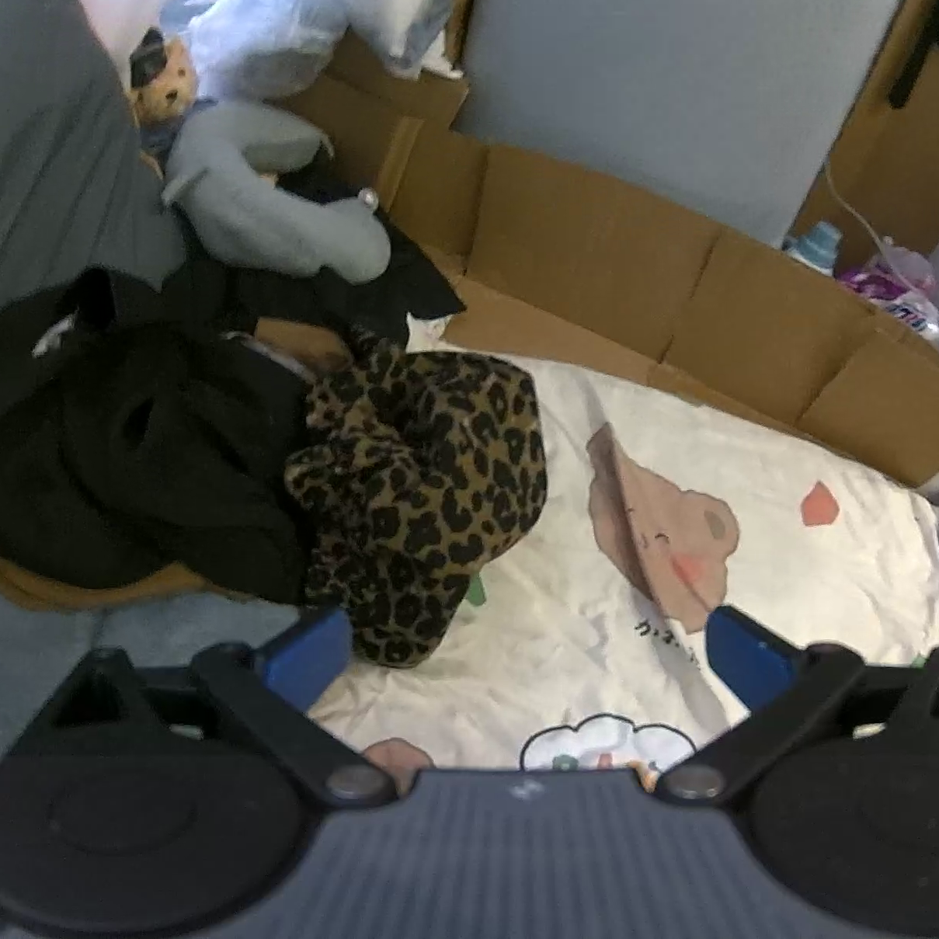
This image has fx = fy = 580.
Tell me if the leopard-print garment @ (417,481) would slide into a 40 centimeters opening without touching the sides. Reply YES or NO.
YES

How far away does the black garment @ (124,453) sit from the point where this was shot? Measure in centimeters.
30.3

Which has the larger distance to the camera, the cardboard box @ (568,264) or the grey plush toy?
cardboard box

The leopard-print garment @ (417,481) is how far from the camera? Measure in centimeters.
35.8

